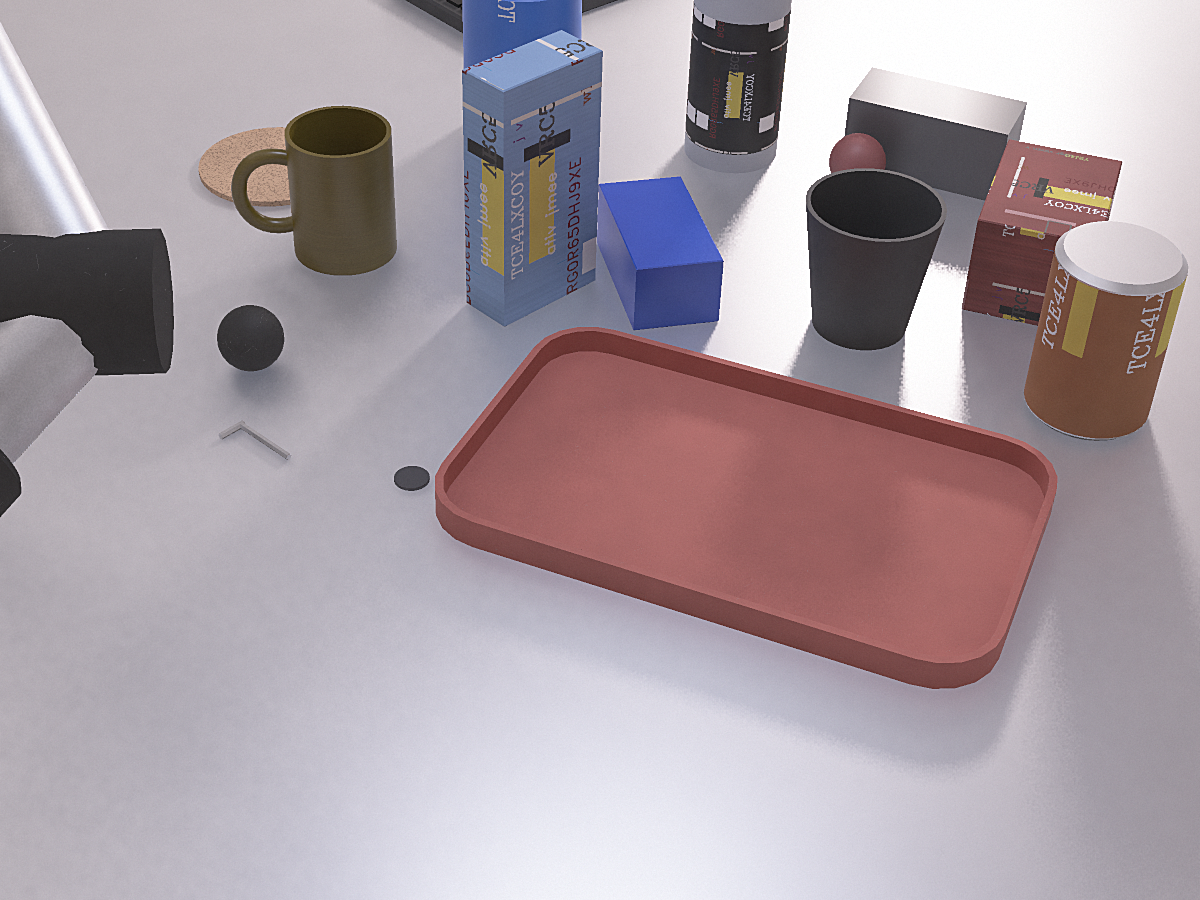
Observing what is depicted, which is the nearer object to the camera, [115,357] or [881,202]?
[115,357]

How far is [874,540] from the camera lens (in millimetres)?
989

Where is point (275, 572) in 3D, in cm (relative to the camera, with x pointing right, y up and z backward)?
(-17.1, -6.5, -95.9)

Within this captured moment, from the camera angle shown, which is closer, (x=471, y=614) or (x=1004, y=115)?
(x=471, y=614)

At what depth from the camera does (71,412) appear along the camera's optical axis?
3.479ft

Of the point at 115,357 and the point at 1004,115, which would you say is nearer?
the point at 115,357

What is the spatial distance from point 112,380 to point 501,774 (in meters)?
0.39

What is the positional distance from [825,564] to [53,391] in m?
0.45

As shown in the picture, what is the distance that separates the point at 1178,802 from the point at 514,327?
0.50m

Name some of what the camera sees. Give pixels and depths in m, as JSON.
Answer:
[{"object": "block", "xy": [936, 129], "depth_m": 1.264}, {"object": "tray", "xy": [755, 503], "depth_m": 1.010}]

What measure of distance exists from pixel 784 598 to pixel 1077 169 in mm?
408

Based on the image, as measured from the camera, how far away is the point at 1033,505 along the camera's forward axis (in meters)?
1.02

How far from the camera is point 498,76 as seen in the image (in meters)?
1.05

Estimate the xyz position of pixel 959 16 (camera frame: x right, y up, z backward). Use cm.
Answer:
(29.9, 36.1, -151.1)

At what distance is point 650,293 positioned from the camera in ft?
3.70

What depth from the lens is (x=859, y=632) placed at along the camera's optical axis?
93.3cm

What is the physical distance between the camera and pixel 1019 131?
128.6 cm

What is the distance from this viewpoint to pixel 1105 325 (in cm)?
101.4
